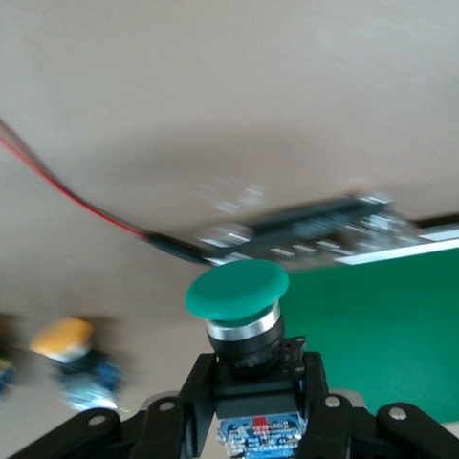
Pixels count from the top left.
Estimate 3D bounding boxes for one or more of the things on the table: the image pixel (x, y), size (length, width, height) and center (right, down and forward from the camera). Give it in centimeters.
yellow push button: [67, 335]; [6.8, 2.1, 3.1]; [-15.1, 9.5, 33.4] cm

